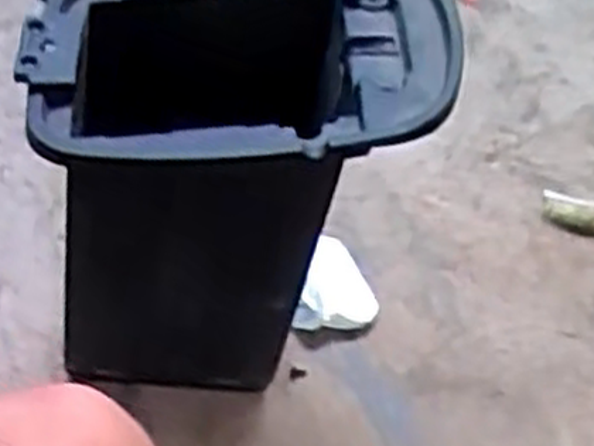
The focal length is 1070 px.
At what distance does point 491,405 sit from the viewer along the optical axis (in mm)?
951

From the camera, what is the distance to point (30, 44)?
29.02 inches

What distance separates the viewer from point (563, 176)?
1.127 m

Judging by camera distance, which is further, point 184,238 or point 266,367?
point 266,367

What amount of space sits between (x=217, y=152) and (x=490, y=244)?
439 millimetres

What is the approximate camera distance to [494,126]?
1.133m

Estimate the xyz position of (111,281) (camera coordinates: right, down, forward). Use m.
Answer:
(-0.139, 0.043, 0.792)

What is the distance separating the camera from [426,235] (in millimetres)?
1038

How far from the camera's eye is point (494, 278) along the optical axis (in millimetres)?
1007

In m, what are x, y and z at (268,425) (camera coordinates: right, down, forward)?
(-0.024, 0.170, 0.895)

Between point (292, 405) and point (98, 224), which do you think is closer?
point (98, 224)

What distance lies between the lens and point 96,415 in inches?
15.14

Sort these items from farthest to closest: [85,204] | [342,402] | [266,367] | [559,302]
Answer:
[559,302] → [342,402] → [266,367] → [85,204]

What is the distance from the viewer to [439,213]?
106.9 centimetres

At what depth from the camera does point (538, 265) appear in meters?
1.019

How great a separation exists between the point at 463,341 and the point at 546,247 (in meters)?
0.141

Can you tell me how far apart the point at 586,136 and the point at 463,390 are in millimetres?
349

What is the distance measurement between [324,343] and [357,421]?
0.253 feet

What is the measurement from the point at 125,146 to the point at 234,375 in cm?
26.1

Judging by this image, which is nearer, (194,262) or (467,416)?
(194,262)

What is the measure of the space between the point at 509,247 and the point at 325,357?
0.214 meters

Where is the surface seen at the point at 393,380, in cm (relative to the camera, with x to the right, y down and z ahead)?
(8.6, 13.9, 94.8)

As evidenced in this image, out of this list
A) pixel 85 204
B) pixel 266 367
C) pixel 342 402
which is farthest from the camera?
pixel 342 402
